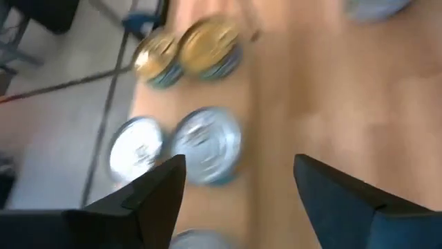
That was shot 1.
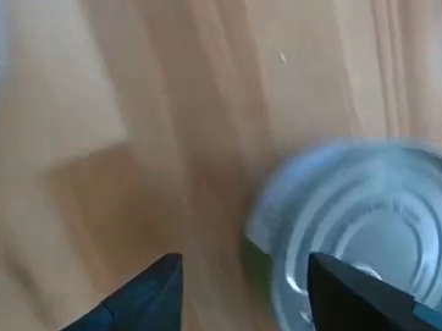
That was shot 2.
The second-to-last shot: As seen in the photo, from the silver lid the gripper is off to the right.
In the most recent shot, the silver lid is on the right.
